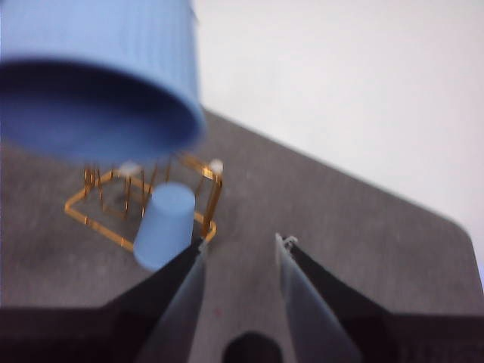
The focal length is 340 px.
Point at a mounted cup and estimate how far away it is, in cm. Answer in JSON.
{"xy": [165, 225], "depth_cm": 43.1}
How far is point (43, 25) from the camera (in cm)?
10.0
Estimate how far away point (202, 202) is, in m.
0.655
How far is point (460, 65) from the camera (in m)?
0.678
